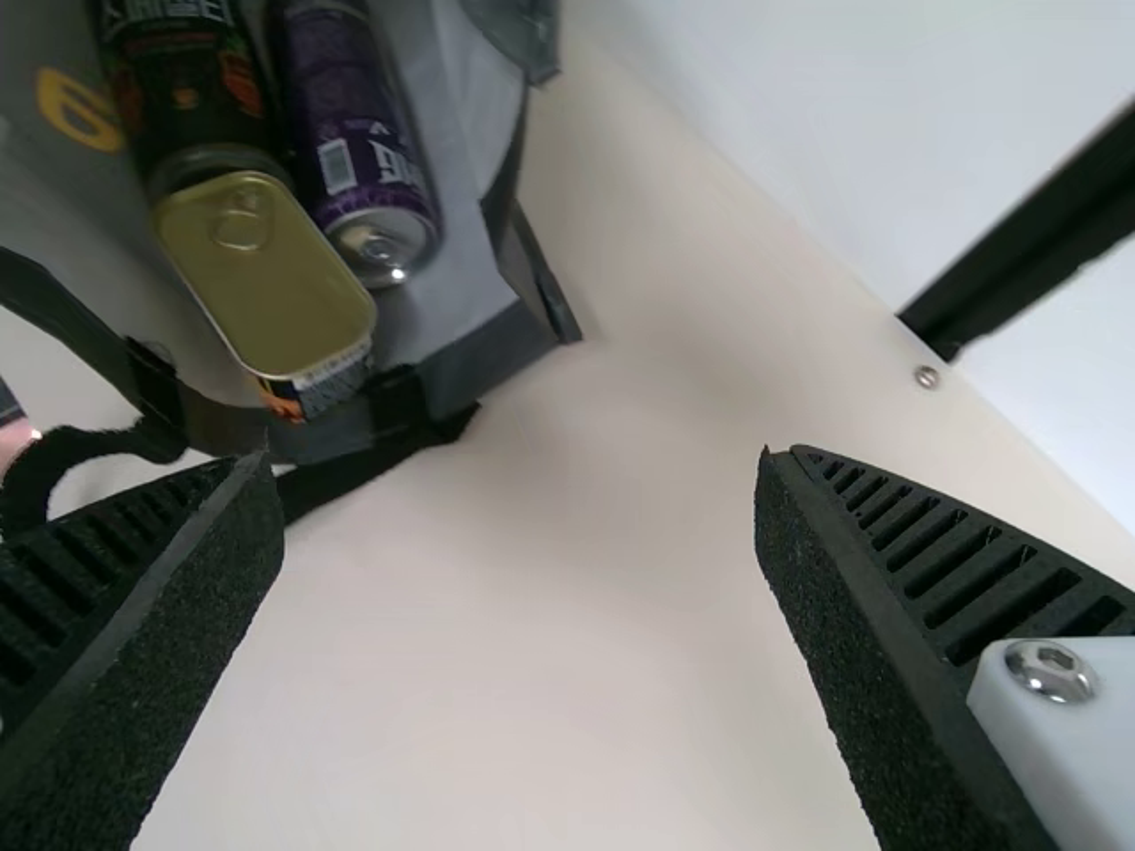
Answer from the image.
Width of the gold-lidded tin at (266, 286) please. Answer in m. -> 0.057m.
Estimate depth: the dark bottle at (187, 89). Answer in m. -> 0.290m.
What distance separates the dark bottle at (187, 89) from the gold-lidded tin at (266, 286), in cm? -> 9.6cm.
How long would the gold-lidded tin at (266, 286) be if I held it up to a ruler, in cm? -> 10.3cm.
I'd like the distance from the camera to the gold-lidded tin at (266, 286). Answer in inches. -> 10.9in.
